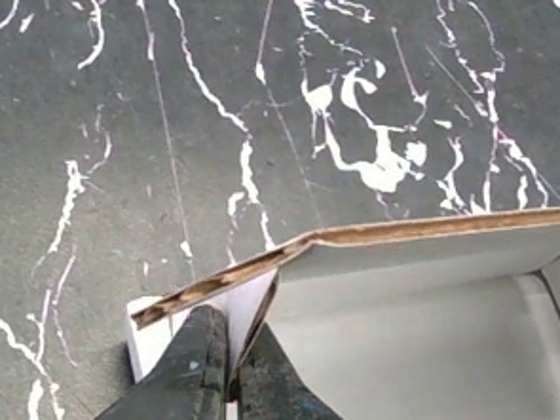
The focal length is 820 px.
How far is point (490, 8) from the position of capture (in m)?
0.287

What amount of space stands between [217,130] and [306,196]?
0.032 m

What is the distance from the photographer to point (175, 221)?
0.738ft

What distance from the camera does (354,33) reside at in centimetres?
26.8

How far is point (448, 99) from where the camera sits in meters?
0.266

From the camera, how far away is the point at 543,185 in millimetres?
262

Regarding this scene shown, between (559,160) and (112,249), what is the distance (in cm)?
14.5

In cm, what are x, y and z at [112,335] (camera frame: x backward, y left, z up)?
(-20.8, 4.3, -3.2)

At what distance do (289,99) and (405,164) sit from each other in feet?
0.132

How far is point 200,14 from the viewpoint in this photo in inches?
10.06

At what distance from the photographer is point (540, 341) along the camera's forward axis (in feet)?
0.766

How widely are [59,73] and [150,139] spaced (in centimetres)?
3.3

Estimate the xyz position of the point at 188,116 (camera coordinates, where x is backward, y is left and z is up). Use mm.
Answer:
(-240, 27, 27)

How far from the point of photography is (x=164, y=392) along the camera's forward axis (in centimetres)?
10.5

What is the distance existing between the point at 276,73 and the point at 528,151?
84 millimetres

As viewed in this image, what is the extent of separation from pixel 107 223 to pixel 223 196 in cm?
3.3

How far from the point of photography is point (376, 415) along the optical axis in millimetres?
213

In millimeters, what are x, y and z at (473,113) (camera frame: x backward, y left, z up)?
(-266, -62, 31)
